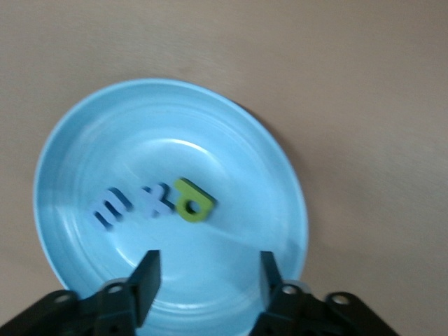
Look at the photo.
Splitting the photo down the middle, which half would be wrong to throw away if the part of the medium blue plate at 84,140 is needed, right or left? left
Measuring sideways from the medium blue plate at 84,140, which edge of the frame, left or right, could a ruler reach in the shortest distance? left
